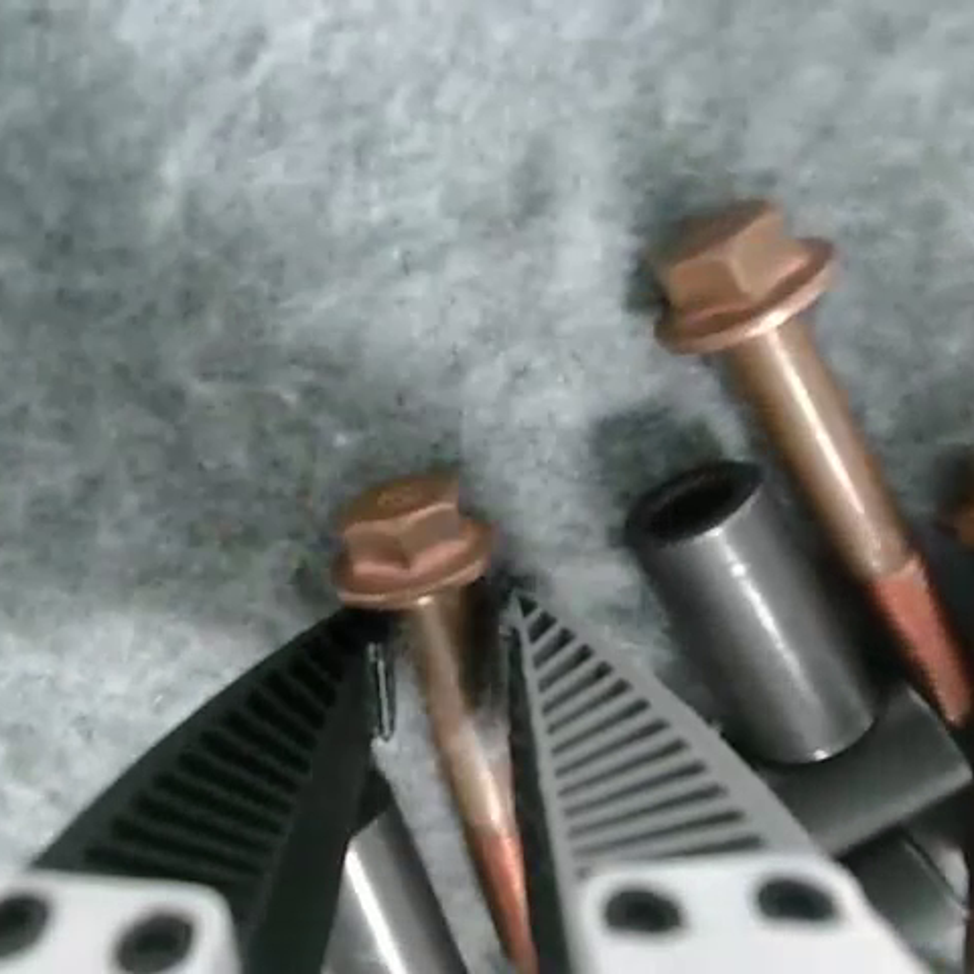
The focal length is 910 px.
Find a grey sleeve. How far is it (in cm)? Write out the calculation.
Position in the image: (747, 630)
Edges: (683, 474), (828, 758)
Size in the image = sqrt((828 - 683)^2 + (758 - 474)^2) = 319 px
Physical size: about 4.0 cm
Distance = focal length * physical size / size in the image = 910 * 4.0 / 319 = 11.4 cm
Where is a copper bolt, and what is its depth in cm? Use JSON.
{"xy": [410, 542], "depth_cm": 11.1}
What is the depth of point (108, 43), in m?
0.106
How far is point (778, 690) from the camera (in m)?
0.114
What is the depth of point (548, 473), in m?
0.120
